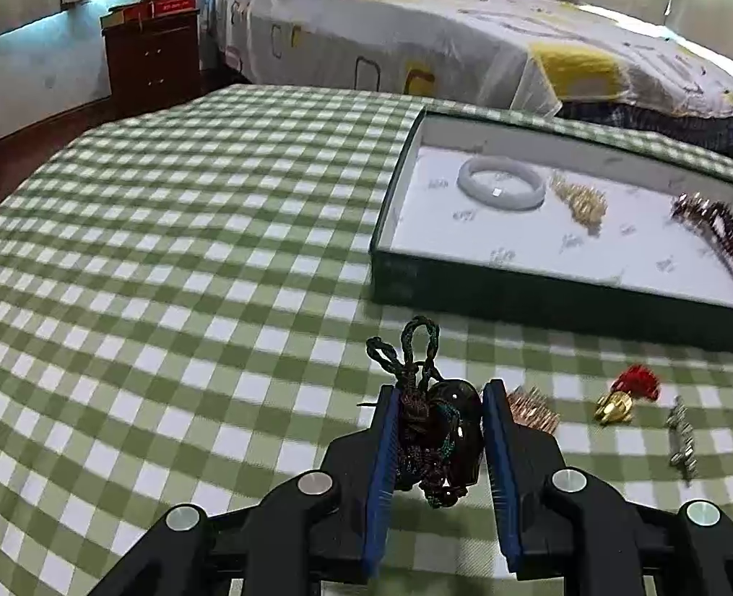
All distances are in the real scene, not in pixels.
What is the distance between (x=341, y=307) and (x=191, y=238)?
0.120m

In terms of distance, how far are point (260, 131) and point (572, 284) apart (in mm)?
328

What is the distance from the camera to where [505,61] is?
54.6cm

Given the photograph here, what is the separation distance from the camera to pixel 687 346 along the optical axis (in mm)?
209

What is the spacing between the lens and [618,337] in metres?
0.215

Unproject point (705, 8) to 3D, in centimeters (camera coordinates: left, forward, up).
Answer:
(-126.2, 106.0, 115.3)

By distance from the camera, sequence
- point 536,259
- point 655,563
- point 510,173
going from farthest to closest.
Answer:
1. point 510,173
2. point 536,259
3. point 655,563

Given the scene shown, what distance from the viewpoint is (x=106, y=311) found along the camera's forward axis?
22.4 centimetres

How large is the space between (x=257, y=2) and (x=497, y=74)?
1214 millimetres

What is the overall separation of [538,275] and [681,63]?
130.4 cm

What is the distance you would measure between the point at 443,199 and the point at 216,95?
0.427 meters

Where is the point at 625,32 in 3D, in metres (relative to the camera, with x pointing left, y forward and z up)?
(-0.842, 1.116, 0.918)

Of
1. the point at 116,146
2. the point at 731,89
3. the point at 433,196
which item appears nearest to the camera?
the point at 433,196

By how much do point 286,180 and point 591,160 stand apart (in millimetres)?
265

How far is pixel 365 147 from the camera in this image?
37.7 cm

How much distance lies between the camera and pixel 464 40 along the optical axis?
0.598 metres

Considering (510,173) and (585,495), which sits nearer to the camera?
(585,495)

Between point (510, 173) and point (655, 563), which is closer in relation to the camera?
point (655, 563)

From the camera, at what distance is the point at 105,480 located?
154mm

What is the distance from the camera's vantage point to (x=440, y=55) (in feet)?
2.131

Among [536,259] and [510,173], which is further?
[510,173]

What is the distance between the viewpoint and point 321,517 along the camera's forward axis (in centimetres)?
7.3

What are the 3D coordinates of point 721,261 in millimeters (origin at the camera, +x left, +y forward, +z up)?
(-280, 269, 28)
